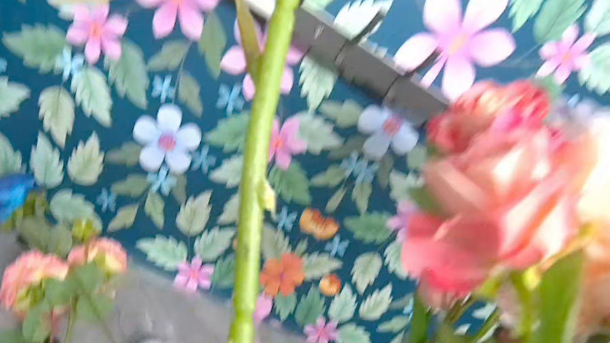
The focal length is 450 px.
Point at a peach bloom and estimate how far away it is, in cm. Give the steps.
Position in the image: (37, 265)
Edge pixels: (1, 305), (53, 255)
Size in the image = √((53 - 1)² + (305 - 255)²) = 72 px
Actual size ≈ 7.5 cm
Depth = focal length × actual size / size in the image = 450 × 7.5 / 72 = 46.9 cm
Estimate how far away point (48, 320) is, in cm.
48.1
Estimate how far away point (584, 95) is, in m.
0.568
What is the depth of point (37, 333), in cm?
47.1
